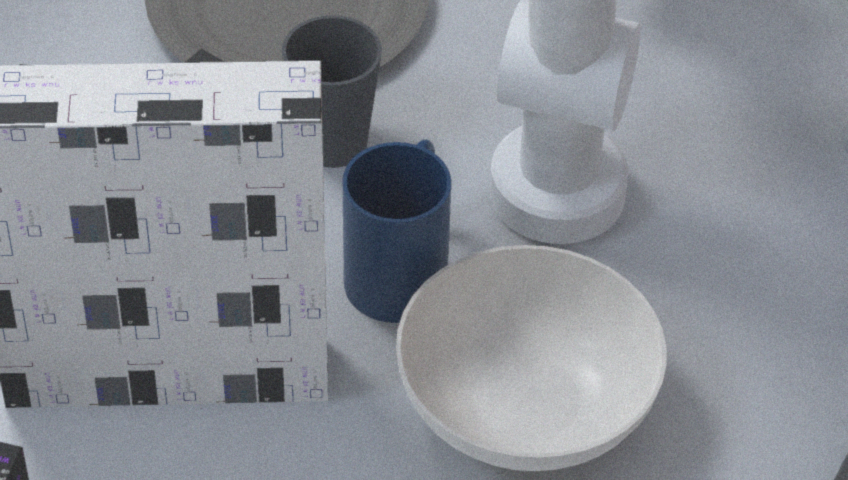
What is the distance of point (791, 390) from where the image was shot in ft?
5.304

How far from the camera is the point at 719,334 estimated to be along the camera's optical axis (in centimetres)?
164.9

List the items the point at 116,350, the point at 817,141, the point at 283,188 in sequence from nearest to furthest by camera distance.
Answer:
the point at 283,188
the point at 116,350
the point at 817,141

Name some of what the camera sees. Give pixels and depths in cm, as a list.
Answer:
- box [162, 234]: 146.3 cm
- cup [340, 63]: 174.3 cm

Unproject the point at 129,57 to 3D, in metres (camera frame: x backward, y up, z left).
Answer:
(-1.827, 0.146, 0.236)

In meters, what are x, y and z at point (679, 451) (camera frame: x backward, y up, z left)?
(-1.580, -0.147, -0.177)

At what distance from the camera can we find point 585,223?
1686 mm

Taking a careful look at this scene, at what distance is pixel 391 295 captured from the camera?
1.628 m

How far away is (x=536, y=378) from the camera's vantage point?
63.57 inches

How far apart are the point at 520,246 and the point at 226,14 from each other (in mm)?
379

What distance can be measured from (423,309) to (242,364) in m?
0.134

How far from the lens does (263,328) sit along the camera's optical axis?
1539mm

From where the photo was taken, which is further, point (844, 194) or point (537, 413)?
point (844, 194)

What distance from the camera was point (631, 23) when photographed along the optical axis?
5.283ft

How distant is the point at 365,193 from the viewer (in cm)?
164.3

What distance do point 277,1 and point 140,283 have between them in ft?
1.432

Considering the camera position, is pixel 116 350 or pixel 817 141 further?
pixel 817 141

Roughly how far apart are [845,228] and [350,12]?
44.0 cm
